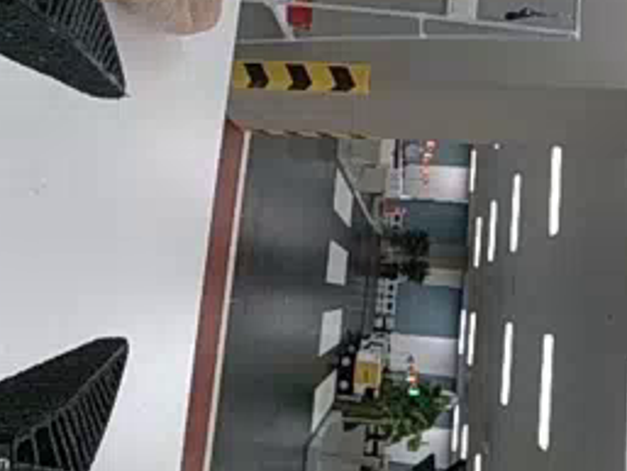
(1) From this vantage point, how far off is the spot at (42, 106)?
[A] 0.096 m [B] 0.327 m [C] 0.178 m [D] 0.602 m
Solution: [B] 0.327 m
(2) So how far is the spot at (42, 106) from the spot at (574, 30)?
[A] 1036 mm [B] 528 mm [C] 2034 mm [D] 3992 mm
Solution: [C] 2034 mm
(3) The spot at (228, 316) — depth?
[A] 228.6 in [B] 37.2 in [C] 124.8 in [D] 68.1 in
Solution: [C] 124.8 in
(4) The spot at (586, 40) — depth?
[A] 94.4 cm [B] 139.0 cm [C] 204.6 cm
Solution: [C] 204.6 cm
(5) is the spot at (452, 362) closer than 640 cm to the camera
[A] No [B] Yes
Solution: [A] No
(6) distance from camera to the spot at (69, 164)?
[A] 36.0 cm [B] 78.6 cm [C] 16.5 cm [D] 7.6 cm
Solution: [A] 36.0 cm
